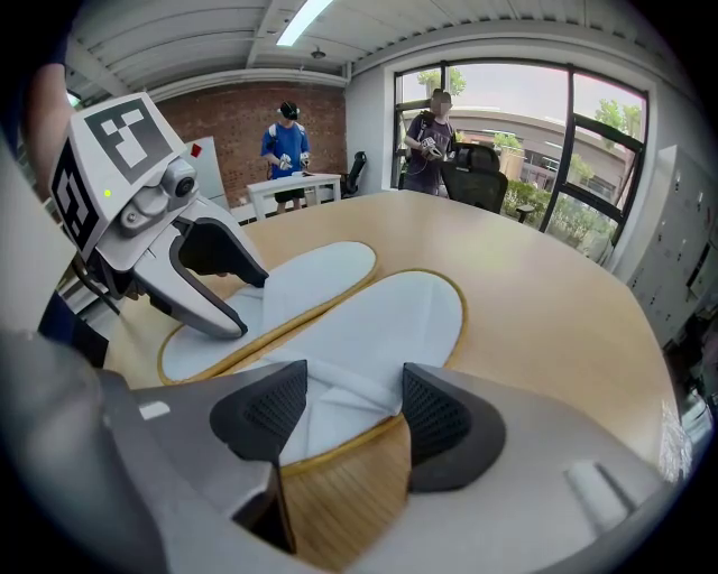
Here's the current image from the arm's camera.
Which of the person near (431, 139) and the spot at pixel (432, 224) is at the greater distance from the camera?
The person near (431, 139)
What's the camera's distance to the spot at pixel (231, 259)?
Approximately 0.15 m
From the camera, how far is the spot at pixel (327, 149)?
Approximately 2.85 m
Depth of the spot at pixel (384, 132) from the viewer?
Approximately 2.26 m
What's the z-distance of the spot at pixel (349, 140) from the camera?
Approximately 2.87 m
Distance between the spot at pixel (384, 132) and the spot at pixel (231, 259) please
Approximately 3.27 m
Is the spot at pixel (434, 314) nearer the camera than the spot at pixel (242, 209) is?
Yes
